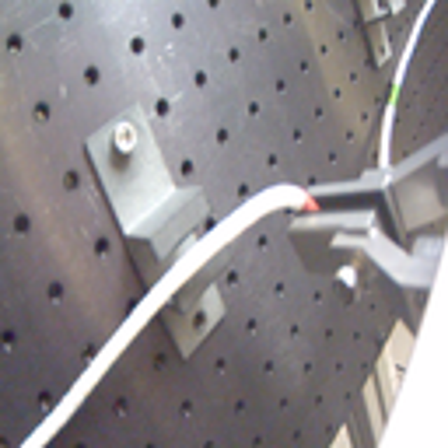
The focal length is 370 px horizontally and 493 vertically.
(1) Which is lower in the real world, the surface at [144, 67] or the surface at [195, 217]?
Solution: It's the surface at [144, 67].
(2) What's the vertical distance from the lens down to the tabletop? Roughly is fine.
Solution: The camera is at 0.15 m.
